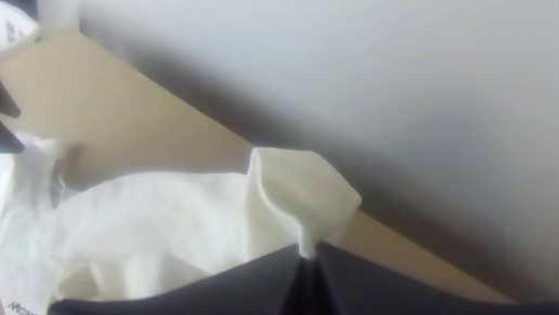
> closest to cam between the surface at (457, 131) and the surface at (22, 40)?
[A] the surface at (457, 131) [B] the surface at (22, 40)
[A] the surface at (457, 131)
> If you stretched a string from the surface at (89, 91) straight to the surface at (219, 86), how long would it be?
[A] 32.2 centimeters [B] 70.2 centimeters
[A] 32.2 centimeters
> Depth estimate for the surface at (89, 91), please.
[A] 58.0 centimeters [B] 238.6 centimeters [C] 117.6 centimeters [D] 484.0 centimeters
[A] 58.0 centimeters
> What is the distance between the camera and the surface at (219, 86)?
[A] 38.5 centimeters [B] 179.5 centimeters [C] 83.1 centimeters [D] 387.7 centimeters
[C] 83.1 centimeters
> Which of these two is further from the camera: the surface at (386, 150), the surface at (506, 185)?
[A] the surface at (386, 150) [B] the surface at (506, 185)
[A] the surface at (386, 150)
> What's the depth of the surface at (360, 88) in this frame?
[A] 125.6 centimeters [B] 30.4 centimeters [C] 61.8 centimeters
[C] 61.8 centimeters
